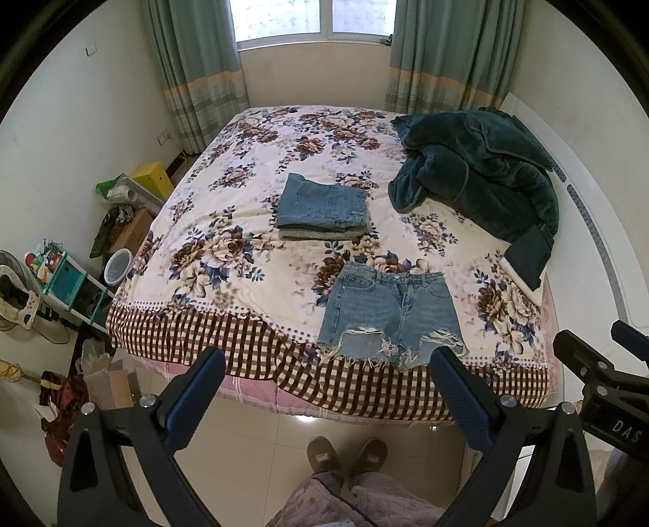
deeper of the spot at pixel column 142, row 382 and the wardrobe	not in view
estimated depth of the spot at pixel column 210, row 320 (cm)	76.3
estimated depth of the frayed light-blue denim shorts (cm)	78.4
